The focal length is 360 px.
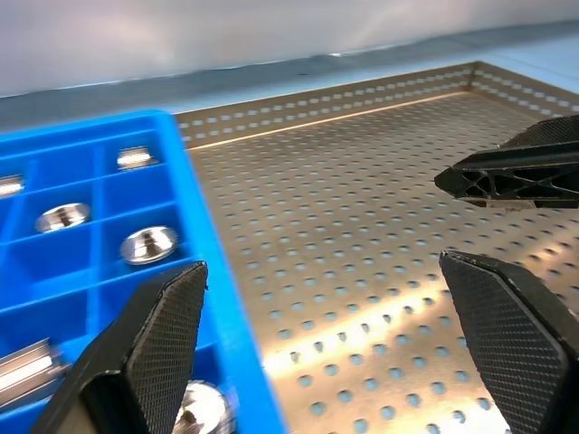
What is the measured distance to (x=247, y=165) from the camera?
335mm

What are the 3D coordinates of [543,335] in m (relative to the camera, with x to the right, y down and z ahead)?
(0.045, 0.021, 0.062)

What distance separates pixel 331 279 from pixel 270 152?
166 mm

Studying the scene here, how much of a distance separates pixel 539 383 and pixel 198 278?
0.08 meters

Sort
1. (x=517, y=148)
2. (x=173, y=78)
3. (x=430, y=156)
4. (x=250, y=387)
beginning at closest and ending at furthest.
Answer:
1. (x=250, y=387)
2. (x=517, y=148)
3. (x=430, y=156)
4. (x=173, y=78)

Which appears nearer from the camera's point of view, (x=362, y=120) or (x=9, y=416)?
(x=9, y=416)

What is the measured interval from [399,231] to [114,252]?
19.8 cm

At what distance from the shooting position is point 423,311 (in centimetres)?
21.6

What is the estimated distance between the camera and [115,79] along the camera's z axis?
0.52 metres

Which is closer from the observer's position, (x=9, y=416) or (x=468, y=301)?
(x=468, y=301)

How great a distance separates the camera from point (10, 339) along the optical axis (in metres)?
0.17

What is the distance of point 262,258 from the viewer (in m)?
0.25

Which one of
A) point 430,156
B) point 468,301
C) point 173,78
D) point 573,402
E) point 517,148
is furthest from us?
point 173,78

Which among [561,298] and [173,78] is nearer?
[561,298]

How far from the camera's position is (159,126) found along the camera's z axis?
0.29 m

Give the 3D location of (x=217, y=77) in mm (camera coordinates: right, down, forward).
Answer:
(-105, -206, 517)

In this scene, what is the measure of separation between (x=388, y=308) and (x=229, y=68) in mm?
482

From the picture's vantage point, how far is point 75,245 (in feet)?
0.70

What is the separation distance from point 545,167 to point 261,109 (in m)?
0.28

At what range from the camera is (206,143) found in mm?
377

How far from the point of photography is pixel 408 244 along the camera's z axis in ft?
0.85

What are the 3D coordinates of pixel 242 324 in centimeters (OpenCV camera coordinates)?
(-2.0, 4.5, 15.0)
